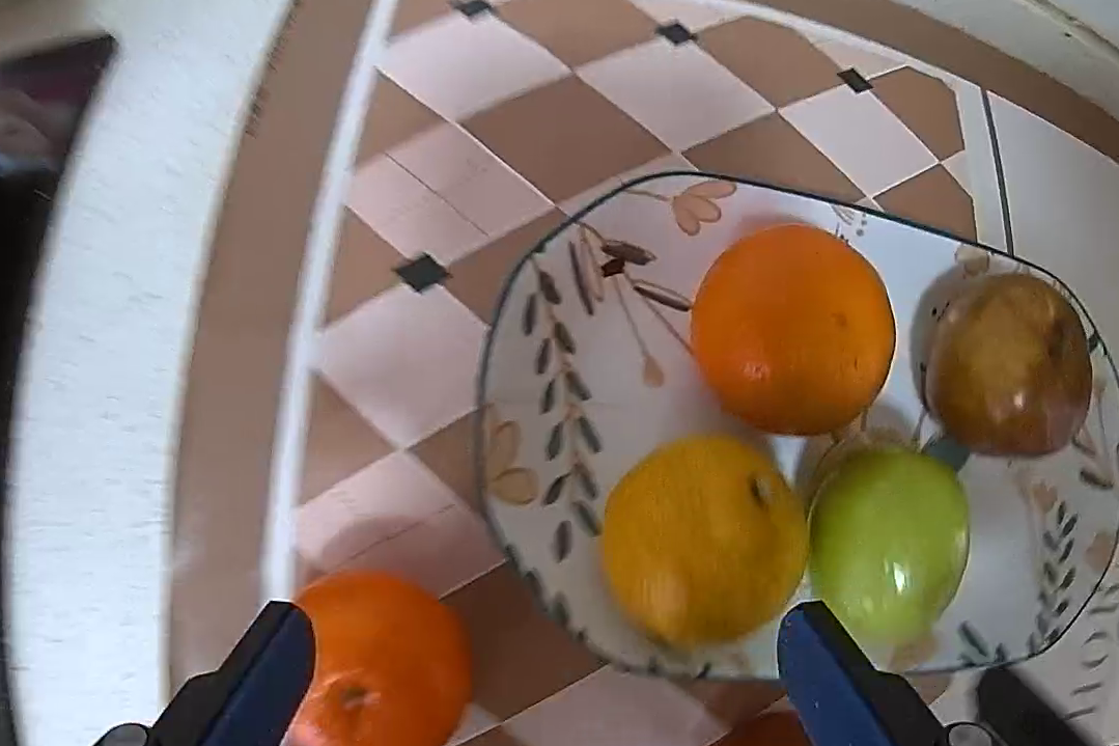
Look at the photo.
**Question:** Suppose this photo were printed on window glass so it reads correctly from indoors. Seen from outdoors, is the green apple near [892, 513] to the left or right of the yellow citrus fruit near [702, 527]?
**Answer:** left

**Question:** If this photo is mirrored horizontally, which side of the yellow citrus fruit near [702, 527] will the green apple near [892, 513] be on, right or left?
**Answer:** left

